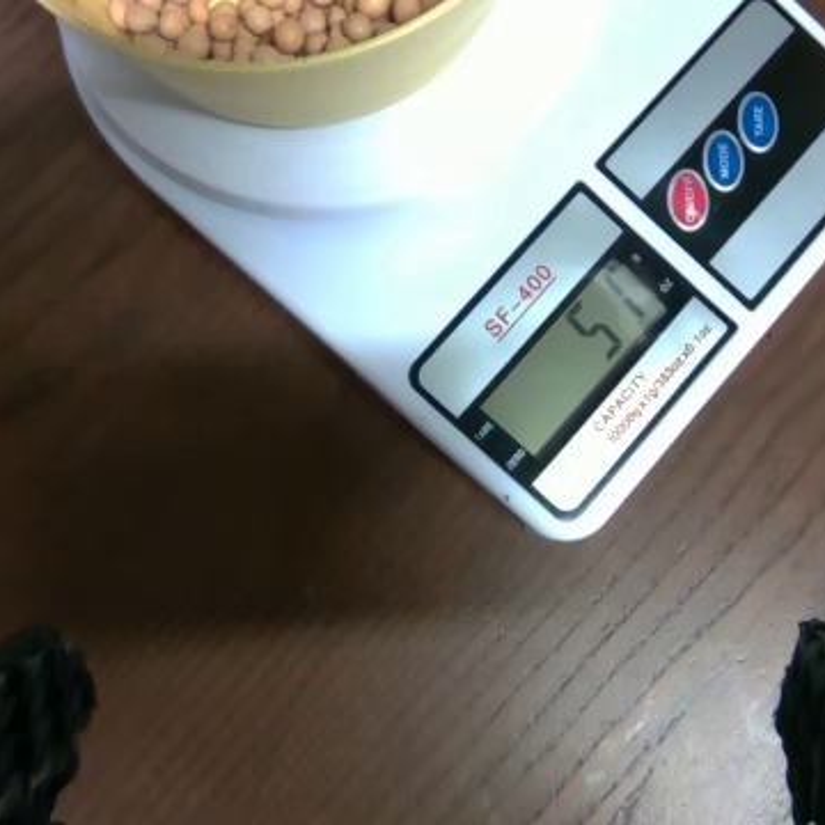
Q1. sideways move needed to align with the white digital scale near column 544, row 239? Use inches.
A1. 1.0 in right.

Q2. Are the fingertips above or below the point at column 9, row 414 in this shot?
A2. Below.

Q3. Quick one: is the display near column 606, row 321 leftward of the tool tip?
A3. No.

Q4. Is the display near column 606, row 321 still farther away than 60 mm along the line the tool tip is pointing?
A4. Yes.

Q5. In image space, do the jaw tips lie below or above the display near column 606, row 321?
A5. Below.

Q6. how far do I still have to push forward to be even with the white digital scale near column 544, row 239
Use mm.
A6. Roughly 112 mm.

